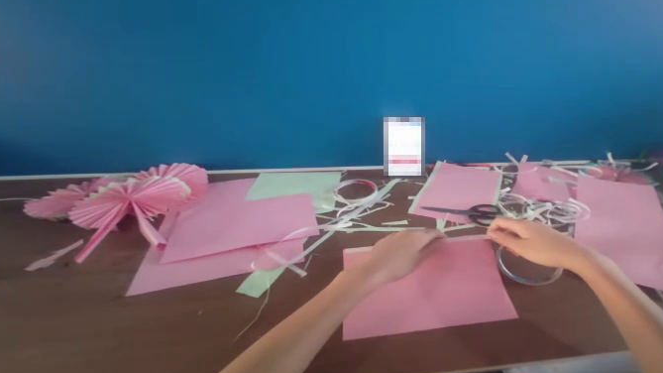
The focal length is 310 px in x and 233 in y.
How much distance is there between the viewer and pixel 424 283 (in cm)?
39.5

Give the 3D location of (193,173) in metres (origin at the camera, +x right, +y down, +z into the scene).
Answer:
(-0.256, -0.034, 0.714)

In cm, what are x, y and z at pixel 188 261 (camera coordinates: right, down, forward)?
(-19.0, 14.0, 51.6)

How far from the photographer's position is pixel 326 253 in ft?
1.612

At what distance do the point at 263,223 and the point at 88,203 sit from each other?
0.937ft

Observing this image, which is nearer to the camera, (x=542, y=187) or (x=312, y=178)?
(x=542, y=187)

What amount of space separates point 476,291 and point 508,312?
0.160 ft

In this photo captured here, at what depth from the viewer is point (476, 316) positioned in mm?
346

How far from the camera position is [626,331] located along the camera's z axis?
0.780 ft

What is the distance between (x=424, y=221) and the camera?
0.518 m

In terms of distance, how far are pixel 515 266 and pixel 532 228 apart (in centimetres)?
8.8

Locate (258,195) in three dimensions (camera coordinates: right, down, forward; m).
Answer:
(-0.127, 0.022, 0.646)

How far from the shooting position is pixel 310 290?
0.442 m

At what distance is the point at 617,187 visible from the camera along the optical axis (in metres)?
0.474

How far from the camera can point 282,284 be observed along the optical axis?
45.3 cm

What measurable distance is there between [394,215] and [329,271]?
16.7 centimetres

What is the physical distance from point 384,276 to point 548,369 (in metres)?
0.931

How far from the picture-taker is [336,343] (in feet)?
1.194

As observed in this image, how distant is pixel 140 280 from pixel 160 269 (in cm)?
2.5
